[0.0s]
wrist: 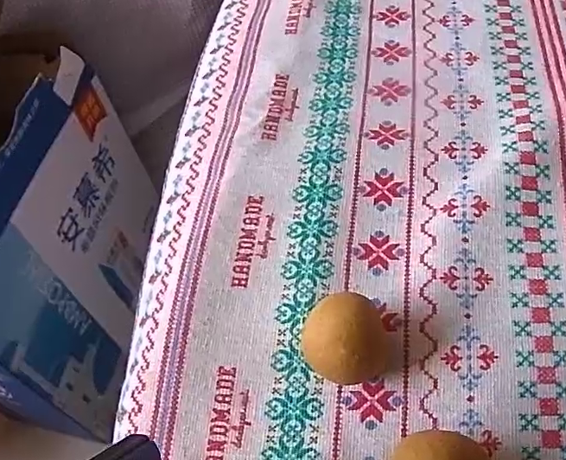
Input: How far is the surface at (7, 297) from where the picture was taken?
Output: 42.7 cm.
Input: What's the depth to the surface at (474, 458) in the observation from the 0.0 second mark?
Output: 16.3 cm.
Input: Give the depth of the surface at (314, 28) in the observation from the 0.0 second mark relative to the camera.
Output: 31.4 cm.
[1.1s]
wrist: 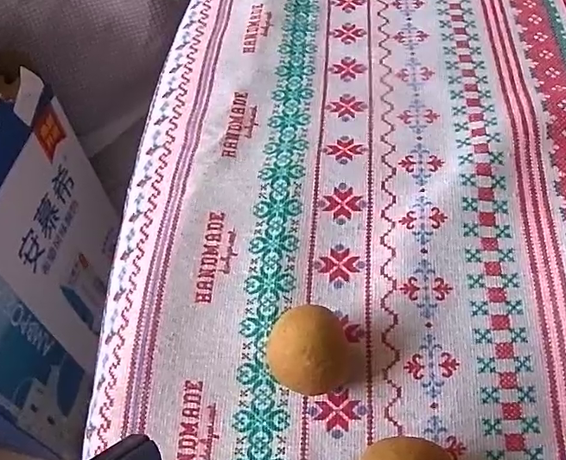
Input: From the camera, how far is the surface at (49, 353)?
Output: 51.3 cm.
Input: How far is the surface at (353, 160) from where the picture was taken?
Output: 26.6 cm.
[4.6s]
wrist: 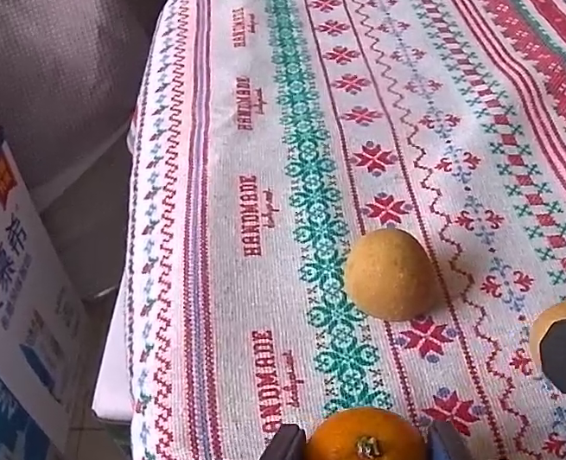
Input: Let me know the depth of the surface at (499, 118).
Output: 25.9 cm.
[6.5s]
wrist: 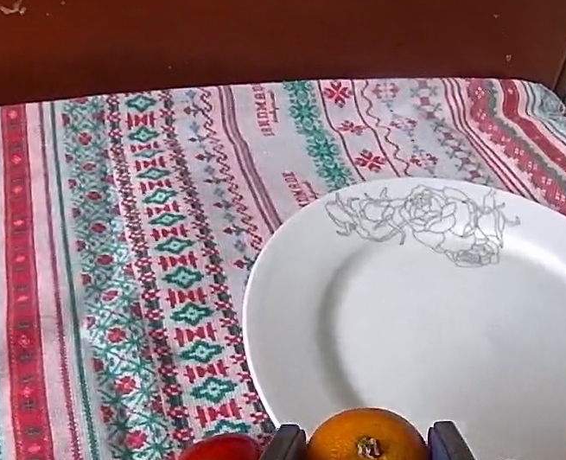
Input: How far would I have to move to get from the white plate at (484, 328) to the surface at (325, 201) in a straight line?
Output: 9.3 cm.
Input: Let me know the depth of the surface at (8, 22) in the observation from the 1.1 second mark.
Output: 48.5 cm.
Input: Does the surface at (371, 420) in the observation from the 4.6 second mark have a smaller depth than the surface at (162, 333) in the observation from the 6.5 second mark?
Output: Yes.
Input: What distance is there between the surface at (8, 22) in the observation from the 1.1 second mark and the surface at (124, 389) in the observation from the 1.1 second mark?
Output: 39.3 cm.
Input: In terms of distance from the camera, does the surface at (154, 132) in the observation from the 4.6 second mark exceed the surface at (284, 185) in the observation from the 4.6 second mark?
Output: Yes.
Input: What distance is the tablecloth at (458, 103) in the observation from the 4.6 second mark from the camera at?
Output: 27.5 cm.
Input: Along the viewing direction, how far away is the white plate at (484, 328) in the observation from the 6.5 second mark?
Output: 26.2 cm.
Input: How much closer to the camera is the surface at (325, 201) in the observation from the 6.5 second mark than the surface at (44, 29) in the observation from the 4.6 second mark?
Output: 17.8 cm.
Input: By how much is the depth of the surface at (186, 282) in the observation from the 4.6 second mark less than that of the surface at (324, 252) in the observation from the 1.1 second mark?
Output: 3.3 cm.
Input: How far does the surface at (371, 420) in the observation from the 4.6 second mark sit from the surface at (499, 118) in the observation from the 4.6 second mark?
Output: 16.8 cm.
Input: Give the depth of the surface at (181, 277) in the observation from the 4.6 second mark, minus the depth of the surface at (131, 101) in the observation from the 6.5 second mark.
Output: -12.5 cm.
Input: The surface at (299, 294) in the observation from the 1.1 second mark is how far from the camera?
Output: 23.3 cm.
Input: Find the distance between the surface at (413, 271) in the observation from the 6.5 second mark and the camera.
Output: 28.4 cm.
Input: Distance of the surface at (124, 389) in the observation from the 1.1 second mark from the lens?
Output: 21.8 cm.
